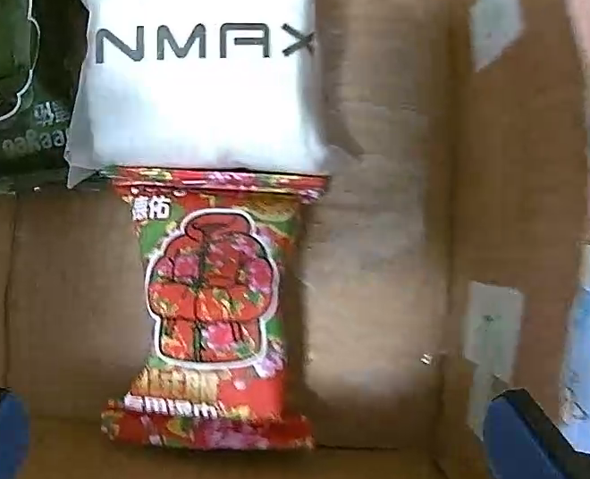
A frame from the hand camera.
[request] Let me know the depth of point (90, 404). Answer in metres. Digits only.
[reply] 0.230
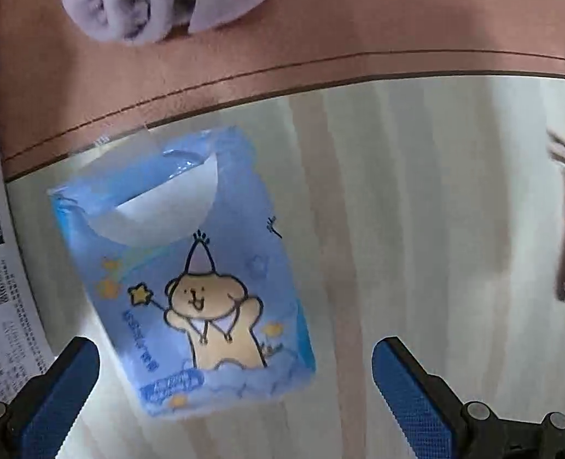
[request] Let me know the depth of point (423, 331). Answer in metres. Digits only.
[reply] 0.134
